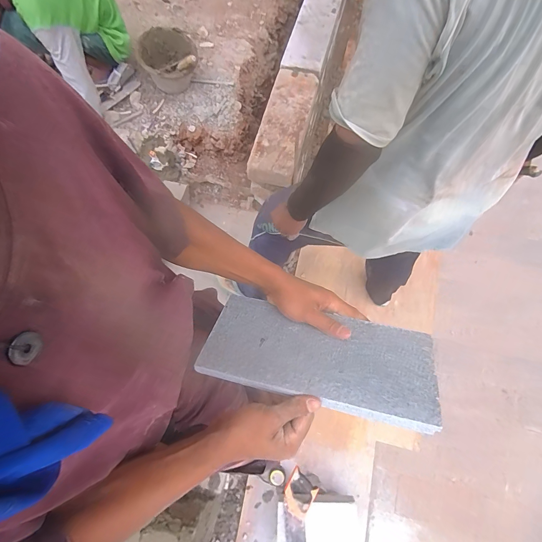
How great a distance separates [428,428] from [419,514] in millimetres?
1314

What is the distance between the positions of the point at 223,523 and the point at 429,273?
1.428 meters

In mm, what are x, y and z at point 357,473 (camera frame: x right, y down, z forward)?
(365, 848, 1311)

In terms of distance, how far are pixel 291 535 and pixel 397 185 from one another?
4.151 feet

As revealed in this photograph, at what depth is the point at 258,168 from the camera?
1319mm

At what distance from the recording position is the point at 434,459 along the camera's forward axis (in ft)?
4.364

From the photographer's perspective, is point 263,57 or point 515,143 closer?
point 515,143

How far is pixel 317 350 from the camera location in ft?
1.380

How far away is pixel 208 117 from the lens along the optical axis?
146.6 centimetres

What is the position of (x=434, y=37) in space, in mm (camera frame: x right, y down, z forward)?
(201, -285, 377)

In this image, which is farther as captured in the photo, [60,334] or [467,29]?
[467,29]

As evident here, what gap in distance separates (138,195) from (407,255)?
3.238 ft

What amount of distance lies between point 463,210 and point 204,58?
155.8cm

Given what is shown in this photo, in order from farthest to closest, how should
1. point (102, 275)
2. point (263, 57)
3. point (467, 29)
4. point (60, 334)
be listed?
1. point (263, 57)
2. point (467, 29)
3. point (102, 275)
4. point (60, 334)

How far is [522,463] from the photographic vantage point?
129.6cm

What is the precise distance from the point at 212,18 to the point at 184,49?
44.3cm

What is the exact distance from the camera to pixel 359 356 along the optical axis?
1.351 feet

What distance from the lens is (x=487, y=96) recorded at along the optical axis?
1.388 ft

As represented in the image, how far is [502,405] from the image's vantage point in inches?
53.35

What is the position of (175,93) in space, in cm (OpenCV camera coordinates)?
(-47.2, -87.5, 154.0)

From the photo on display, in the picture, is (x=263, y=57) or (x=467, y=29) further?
(x=263, y=57)

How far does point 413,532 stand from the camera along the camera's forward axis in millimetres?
1266

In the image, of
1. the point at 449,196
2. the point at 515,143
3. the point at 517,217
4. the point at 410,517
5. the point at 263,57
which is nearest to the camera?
the point at 515,143
